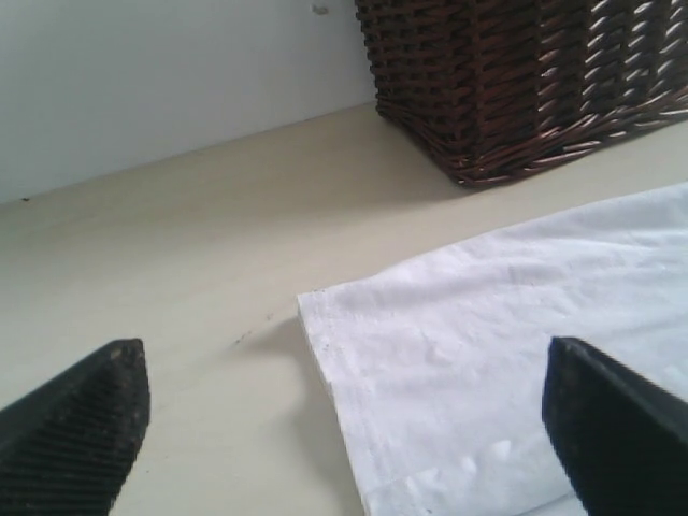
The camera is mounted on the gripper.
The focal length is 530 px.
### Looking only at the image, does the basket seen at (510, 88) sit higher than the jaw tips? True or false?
true

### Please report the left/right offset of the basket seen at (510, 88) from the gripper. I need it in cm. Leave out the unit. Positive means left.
-13.1

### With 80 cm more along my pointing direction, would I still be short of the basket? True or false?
false

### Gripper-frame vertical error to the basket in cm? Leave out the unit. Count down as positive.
-3.2

